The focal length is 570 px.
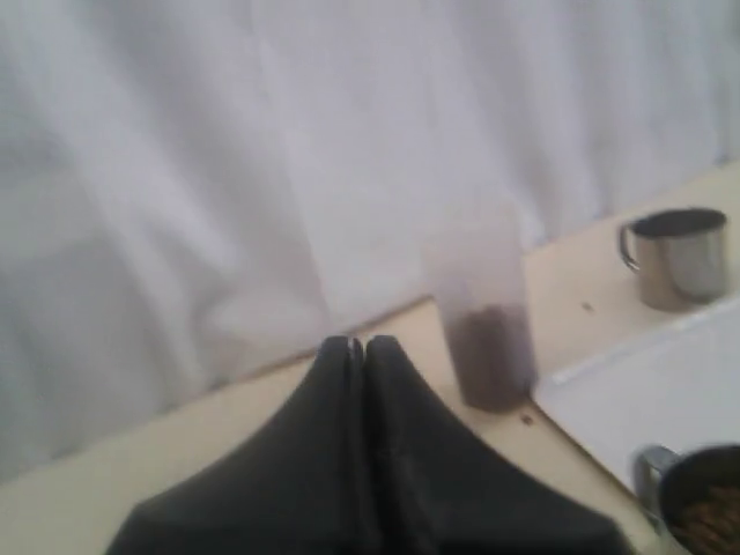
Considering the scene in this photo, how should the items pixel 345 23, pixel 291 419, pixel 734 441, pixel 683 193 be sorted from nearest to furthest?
pixel 291 419 → pixel 734 441 → pixel 345 23 → pixel 683 193

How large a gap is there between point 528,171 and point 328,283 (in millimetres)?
307

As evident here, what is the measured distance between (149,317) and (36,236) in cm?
13.4

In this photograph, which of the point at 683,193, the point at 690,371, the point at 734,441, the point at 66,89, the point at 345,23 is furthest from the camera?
the point at 683,193

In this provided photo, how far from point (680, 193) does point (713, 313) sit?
349 millimetres

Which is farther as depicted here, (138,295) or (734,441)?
(138,295)

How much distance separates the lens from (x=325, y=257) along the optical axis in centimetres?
65.7

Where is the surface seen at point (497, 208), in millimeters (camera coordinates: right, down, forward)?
(105, -35, 464)

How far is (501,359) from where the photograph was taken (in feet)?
1.540

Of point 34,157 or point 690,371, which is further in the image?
point 34,157

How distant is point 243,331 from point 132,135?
0.781 ft

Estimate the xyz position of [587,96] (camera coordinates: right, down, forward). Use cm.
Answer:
(28.8, -20.3, 75.1)

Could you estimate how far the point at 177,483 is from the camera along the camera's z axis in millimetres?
518

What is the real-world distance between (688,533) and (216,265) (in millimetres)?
481

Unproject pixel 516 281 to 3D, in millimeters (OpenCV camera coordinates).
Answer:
(120, 24, 461)

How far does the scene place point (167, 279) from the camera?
1.988 ft

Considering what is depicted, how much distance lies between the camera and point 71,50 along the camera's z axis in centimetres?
52.7

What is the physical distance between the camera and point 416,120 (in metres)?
0.672

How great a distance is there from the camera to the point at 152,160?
1.883 feet

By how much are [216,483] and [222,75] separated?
1.856 feet

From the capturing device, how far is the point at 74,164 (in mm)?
552

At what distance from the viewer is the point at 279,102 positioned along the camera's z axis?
601 mm

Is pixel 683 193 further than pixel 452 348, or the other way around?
pixel 683 193
